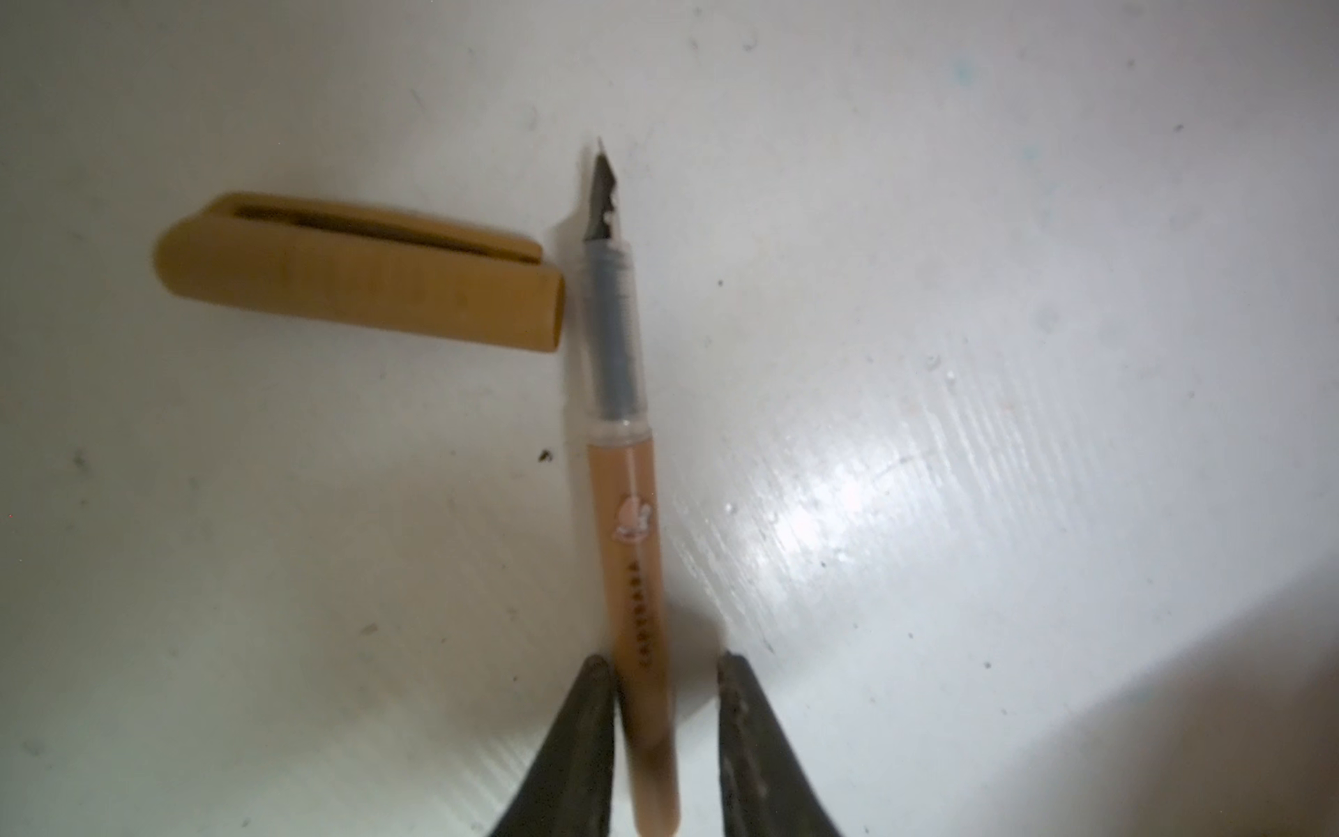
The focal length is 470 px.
**From this photo, how wide is the tan-brown pen cap?**
1.9 cm

**Where along the depth axis is the tan-brown pen cap, counting from the camera?**
7.2 cm

**Work out how long the tan-brown pen cap is.**
5.9 cm

